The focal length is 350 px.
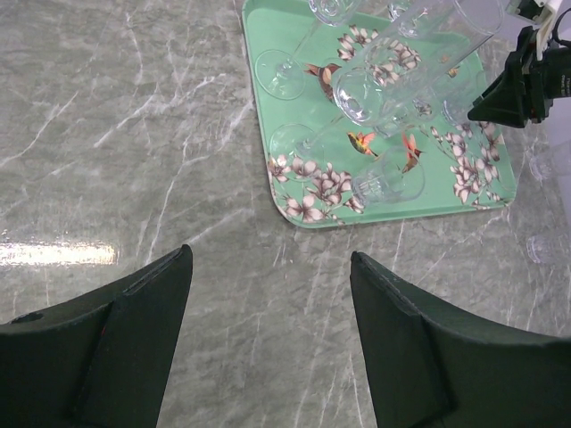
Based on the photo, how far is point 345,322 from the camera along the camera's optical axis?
404mm

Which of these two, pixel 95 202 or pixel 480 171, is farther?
pixel 480 171

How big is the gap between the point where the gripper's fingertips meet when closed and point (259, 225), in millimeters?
236

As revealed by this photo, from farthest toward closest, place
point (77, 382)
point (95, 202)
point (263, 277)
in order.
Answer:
point (263, 277), point (95, 202), point (77, 382)

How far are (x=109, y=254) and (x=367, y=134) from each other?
0.349 m

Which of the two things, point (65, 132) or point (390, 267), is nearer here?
point (65, 132)

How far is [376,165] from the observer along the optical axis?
0.465 metres

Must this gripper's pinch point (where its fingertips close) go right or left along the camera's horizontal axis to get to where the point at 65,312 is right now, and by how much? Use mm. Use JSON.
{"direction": "left", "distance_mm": 45}

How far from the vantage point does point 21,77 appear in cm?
31.7

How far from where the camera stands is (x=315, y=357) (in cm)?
37.9

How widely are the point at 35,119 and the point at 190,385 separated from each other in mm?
281

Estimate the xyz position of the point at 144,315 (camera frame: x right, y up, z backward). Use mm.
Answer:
(-41, -29, -102)

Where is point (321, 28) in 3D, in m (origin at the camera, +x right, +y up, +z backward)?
(0.052, 0.263, -0.485)

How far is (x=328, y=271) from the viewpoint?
40.8 centimetres

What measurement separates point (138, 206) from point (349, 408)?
0.310m

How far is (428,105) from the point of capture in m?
0.545

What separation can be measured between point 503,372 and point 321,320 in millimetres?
355

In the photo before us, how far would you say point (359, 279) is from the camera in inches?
5.20

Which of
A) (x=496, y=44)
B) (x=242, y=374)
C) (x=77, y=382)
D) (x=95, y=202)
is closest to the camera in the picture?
(x=77, y=382)

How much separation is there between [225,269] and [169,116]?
0.564 ft

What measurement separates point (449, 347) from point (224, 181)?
33.7cm

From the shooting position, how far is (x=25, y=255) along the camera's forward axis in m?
0.289

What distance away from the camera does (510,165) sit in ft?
2.020

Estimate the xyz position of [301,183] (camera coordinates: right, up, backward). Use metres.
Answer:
(0.020, 0.039, -0.414)

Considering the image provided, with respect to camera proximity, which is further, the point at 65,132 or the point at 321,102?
the point at 321,102

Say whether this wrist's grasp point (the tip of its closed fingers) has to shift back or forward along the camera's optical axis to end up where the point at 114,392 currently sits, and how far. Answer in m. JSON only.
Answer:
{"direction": "back", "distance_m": 0.064}

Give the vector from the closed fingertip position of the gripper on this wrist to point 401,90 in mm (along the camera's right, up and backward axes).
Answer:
(101, 121, -135)
